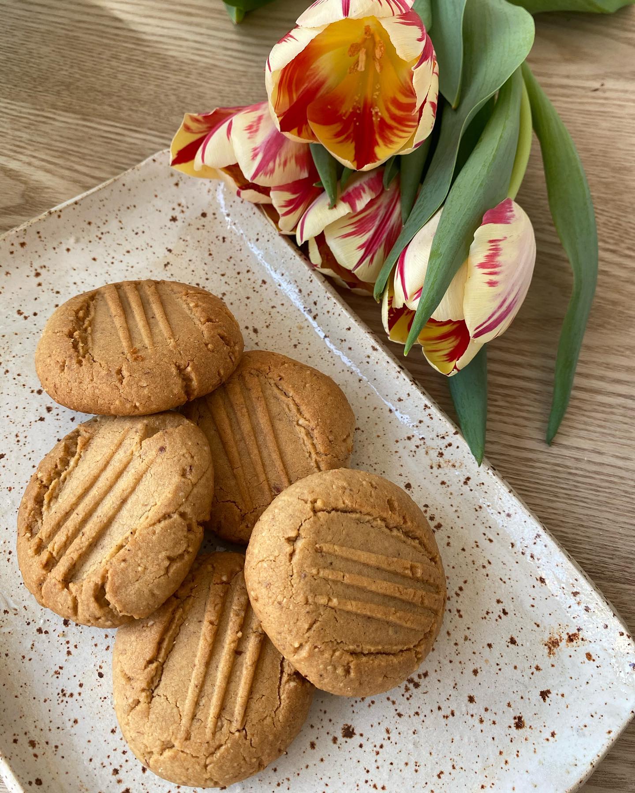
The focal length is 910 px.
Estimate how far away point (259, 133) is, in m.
0.28
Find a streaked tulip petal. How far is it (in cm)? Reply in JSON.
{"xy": [498, 269], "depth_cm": 25.3}
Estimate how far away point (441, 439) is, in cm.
29.4
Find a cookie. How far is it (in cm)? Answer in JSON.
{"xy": [206, 683], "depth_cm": 25.5}
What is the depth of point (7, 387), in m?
0.29
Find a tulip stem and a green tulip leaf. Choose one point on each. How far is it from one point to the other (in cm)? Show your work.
Tulip stem: pixel (521, 146), depth ≈ 28.5 cm
Green tulip leaf: pixel (570, 235), depth ≈ 29.4 cm
Difference across the image ≈ 3.2 cm
Depth difference = 29.4 − 28.5 = 0.9 cm
Straight-line distance = √(difference across the image² + depth difference²) = √(3.2² + 0.9²) = 3.3 cm
